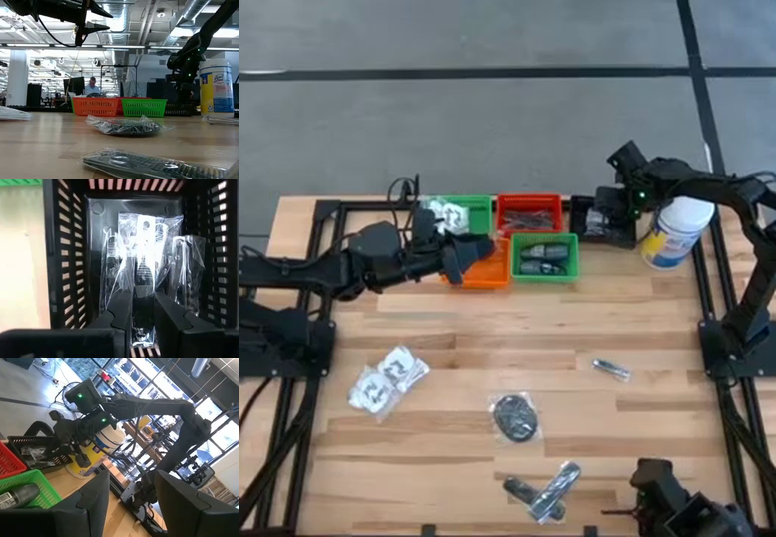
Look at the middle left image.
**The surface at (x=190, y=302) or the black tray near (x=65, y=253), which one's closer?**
black tray near (x=65, y=253)

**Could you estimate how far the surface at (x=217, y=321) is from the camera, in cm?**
10.8

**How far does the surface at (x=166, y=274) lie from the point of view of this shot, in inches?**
4.1

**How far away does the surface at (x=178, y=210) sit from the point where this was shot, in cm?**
13.8

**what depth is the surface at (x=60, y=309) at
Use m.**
0.088

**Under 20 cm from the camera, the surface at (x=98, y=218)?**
Yes

